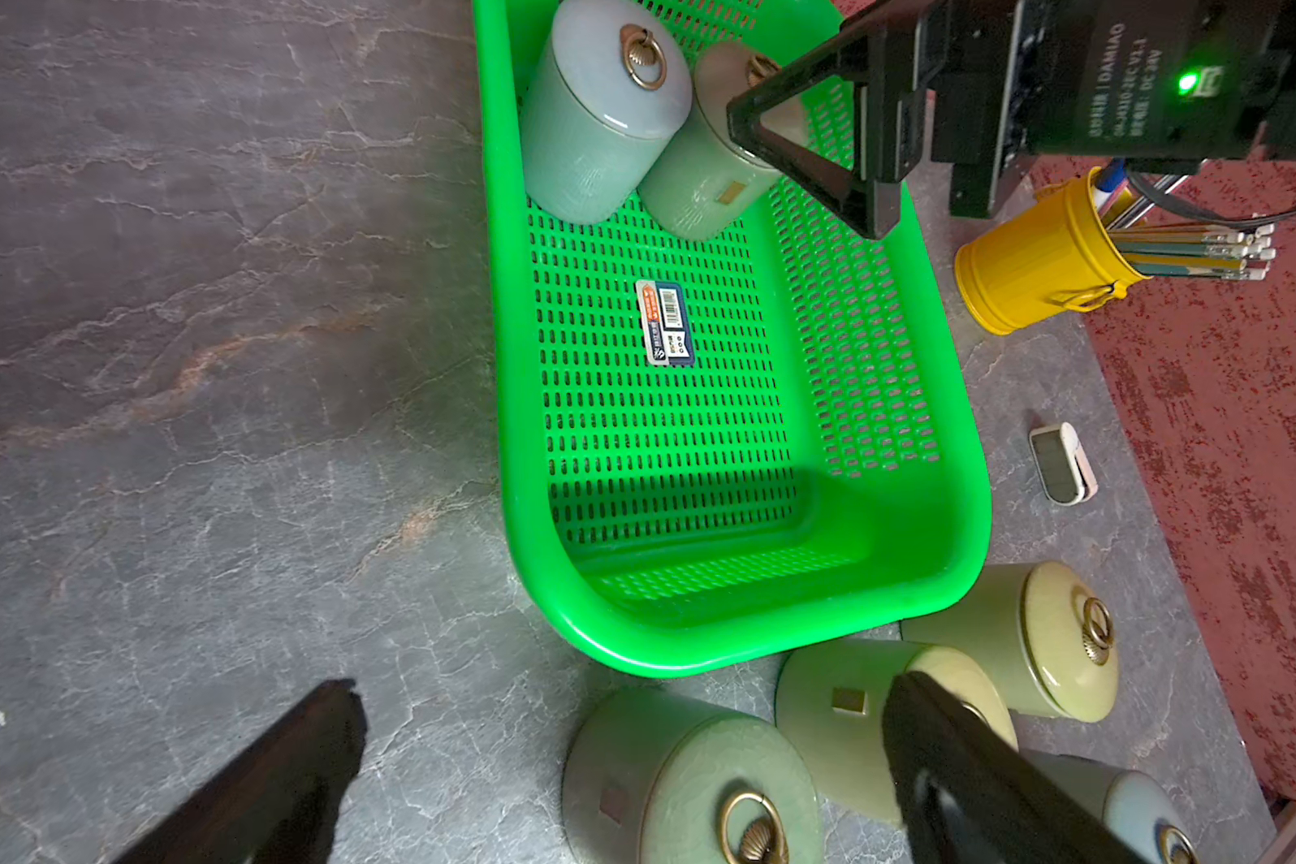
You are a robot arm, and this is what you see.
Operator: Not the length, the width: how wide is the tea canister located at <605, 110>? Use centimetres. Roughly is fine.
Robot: 8 centimeters
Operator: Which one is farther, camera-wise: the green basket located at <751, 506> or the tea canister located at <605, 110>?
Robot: the green basket
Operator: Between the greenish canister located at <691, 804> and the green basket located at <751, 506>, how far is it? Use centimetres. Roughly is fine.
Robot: 18 centimeters
